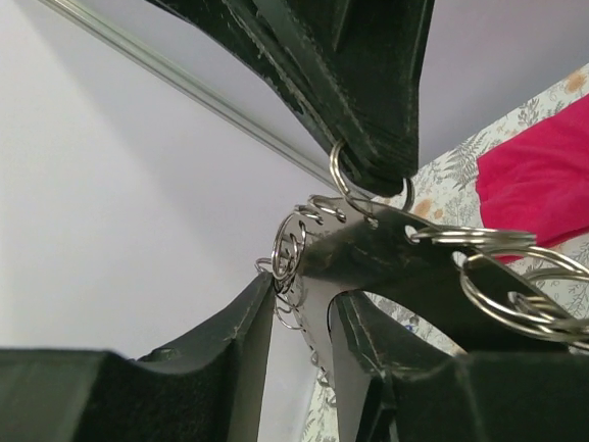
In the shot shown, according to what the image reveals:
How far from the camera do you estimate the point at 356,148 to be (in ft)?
0.289

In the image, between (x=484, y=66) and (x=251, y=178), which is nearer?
(x=484, y=66)

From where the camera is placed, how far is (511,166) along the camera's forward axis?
0.553m

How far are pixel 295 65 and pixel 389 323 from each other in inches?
2.60

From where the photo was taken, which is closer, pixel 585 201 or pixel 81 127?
pixel 585 201

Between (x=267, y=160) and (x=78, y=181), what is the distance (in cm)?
39.5

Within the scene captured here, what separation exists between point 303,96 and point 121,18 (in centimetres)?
87.1

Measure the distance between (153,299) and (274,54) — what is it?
0.665m

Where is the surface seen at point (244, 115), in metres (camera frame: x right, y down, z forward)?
(-0.113, -0.239, 0.916)

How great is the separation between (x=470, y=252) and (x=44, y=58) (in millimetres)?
880

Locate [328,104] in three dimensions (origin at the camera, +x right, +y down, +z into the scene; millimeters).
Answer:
(8, -26, 91)

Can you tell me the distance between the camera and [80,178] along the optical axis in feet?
2.318

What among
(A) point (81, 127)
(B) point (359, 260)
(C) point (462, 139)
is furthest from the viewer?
(C) point (462, 139)

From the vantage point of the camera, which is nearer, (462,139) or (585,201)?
(585,201)

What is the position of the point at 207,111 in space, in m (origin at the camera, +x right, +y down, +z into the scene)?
(-0.192, -0.242, 0.893)

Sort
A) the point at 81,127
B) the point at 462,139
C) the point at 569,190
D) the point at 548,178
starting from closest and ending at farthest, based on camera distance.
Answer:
the point at 569,190, the point at 548,178, the point at 81,127, the point at 462,139

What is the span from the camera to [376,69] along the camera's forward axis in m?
0.096

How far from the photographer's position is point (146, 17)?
786 mm

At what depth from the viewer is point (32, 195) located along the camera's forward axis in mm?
659

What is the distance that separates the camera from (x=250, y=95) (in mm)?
867

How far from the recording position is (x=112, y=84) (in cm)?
80.2

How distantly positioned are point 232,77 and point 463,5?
1.503ft

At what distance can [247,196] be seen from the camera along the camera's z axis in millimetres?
866
